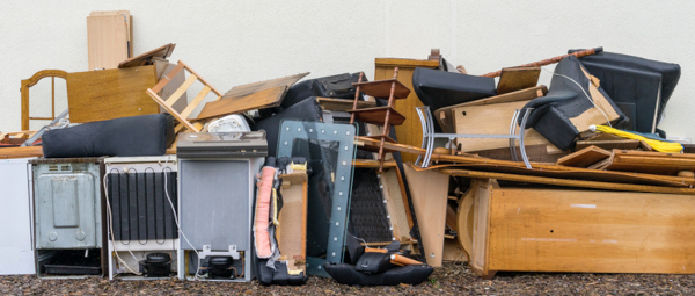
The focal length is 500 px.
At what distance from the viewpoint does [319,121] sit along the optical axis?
3.79 meters

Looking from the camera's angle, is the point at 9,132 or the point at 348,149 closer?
the point at 348,149

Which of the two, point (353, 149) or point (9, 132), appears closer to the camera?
point (353, 149)

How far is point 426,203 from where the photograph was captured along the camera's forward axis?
379 cm

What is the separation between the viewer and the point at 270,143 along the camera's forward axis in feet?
13.1

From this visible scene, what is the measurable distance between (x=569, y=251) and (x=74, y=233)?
3.32 metres

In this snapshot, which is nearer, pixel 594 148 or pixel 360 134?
pixel 594 148

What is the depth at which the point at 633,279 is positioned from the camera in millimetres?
3277

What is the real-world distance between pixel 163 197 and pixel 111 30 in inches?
107

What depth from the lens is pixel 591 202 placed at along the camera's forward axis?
3365mm

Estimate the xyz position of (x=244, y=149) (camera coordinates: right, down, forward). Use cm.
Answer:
(-64, 1, 312)

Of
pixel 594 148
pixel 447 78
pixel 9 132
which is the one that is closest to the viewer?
pixel 594 148

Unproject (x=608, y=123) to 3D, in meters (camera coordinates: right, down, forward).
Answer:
(1.93, -0.18, 3.70)

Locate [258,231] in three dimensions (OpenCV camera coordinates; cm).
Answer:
(-56, 53, 319)

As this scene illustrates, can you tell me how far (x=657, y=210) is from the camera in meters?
3.37

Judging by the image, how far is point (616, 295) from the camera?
2992mm

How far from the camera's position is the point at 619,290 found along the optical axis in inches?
121

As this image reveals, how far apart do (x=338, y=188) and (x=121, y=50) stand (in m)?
3.09

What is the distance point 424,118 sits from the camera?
12.4 feet

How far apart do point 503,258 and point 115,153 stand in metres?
2.72

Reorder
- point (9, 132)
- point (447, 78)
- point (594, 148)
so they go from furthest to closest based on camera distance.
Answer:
point (9, 132) > point (447, 78) > point (594, 148)

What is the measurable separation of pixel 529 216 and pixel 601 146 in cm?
83

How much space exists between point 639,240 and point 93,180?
3.69m
